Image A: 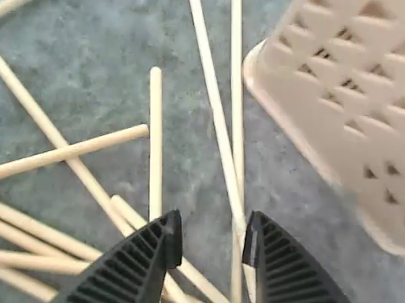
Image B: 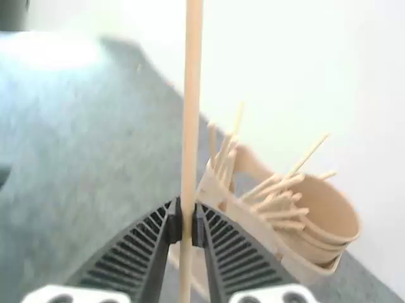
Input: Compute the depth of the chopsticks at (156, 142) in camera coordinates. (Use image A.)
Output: 188 millimetres.
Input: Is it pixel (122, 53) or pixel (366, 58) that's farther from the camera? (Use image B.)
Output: Pixel (122, 53).
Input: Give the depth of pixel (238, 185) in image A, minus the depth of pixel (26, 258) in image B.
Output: -96 millimetres.
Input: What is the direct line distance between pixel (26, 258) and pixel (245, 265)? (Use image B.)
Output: 285 millimetres.
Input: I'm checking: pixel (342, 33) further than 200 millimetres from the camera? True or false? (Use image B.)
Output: True.
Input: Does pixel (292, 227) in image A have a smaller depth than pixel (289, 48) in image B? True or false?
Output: True.
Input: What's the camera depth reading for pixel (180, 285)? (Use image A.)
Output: 177 millimetres.
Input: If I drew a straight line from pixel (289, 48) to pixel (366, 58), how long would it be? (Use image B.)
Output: 128 millimetres.
